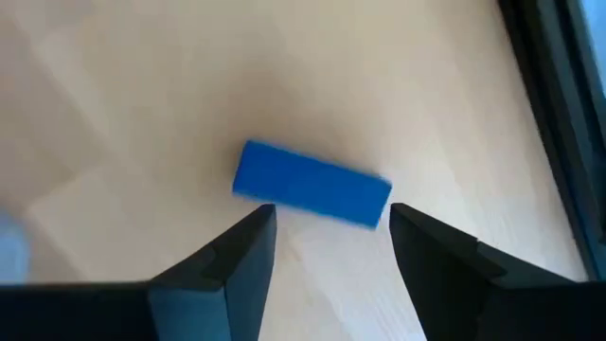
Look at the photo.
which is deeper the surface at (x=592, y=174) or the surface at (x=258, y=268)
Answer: The surface at (x=592, y=174) is further away.
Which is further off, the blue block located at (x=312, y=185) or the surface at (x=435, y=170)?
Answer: The surface at (x=435, y=170) sits farther back.
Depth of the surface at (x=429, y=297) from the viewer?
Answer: Somewhere near 8 cm.
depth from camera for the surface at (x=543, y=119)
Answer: 16 cm from the camera.
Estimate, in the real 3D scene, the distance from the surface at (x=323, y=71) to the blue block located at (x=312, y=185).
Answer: Around 5 cm.
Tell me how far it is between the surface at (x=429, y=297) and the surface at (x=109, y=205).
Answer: The distance is about 14 cm.
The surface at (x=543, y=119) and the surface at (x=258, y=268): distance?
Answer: About 17 cm.
